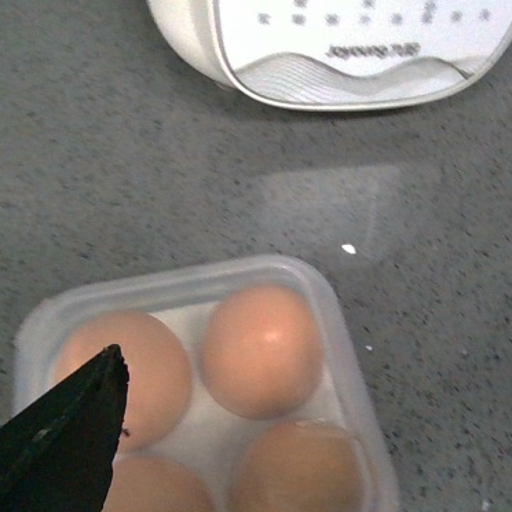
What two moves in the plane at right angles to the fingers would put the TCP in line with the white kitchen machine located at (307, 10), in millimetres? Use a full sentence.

Move 5 millimetres to the left and 42 millimetres up to align with the white kitchen machine.

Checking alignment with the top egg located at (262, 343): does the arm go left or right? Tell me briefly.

Left, that's it.

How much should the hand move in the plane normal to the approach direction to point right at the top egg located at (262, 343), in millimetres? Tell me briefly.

Move 20 millimetres to the left and 38 millimetres down.

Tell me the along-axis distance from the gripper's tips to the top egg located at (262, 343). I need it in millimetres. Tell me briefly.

53 millimetres along the approach axis.

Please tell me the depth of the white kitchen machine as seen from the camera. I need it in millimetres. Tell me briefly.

Approximately 235 millimetres.

